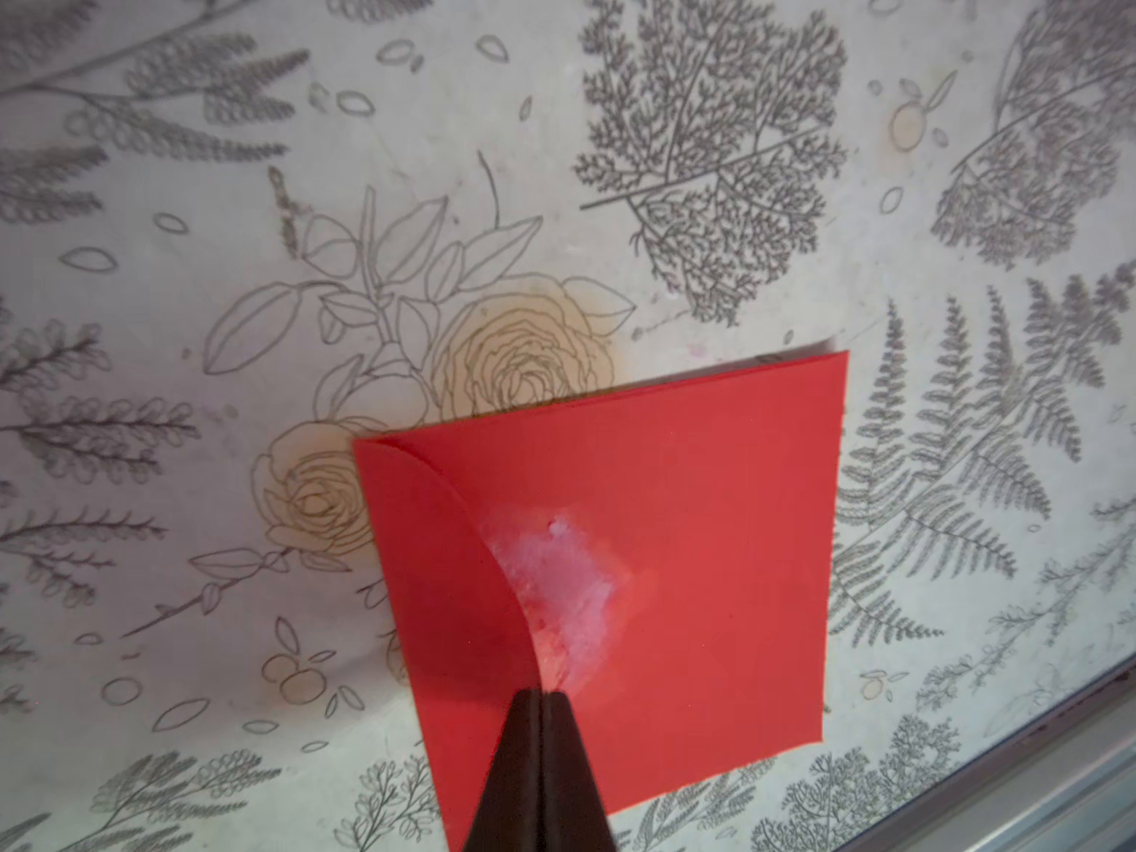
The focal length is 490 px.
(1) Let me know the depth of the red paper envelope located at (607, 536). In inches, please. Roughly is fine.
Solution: Estimated at 4 in.
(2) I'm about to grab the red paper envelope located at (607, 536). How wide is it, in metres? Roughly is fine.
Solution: I'd say 0.11 m.
